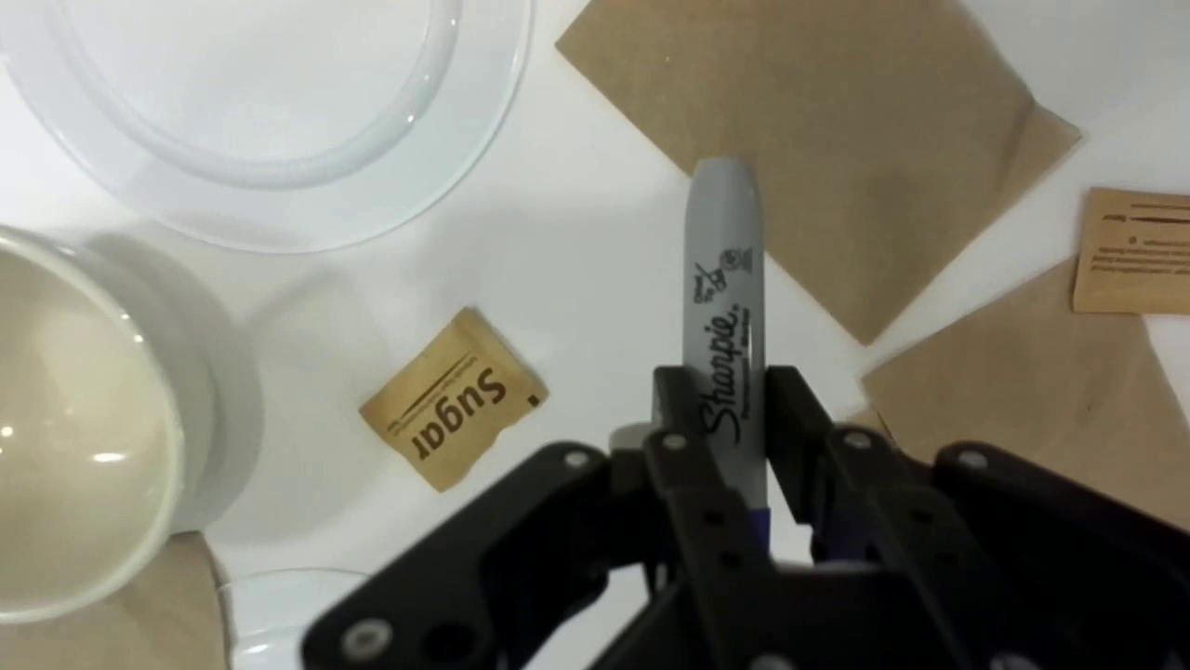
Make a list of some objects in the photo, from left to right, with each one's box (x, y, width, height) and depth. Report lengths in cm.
1. brown paper napkin: [0, 533, 227, 137], 28.3 cm
2. white cup: [0, 226, 215, 397], 26.0 cm
3. clear plastic lid: [219, 570, 147, 100], 29.0 cm
4. brown sugar packet: [360, 308, 188, 183], 26.7 cm
5. brown paper napkin: [558, 0, 520, 343], 25.1 cm
6. brown paper napkin: [864, 261, 326, 268], 27.8 cm
7. brown sugar packet: [1073, 189, 117, 126], 26.4 cm

